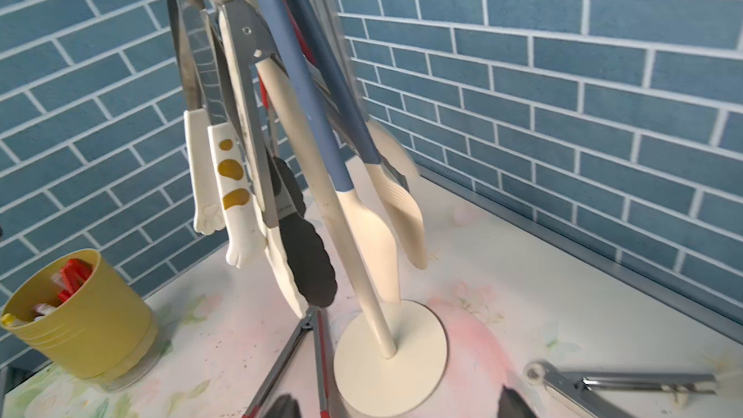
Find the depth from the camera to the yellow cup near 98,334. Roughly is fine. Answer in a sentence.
The image puts the yellow cup near 98,334 at a depth of 480 millimeters.

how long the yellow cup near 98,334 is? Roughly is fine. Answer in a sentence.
Taking its longest dimension, the yellow cup near 98,334 measures about 175 millimeters.

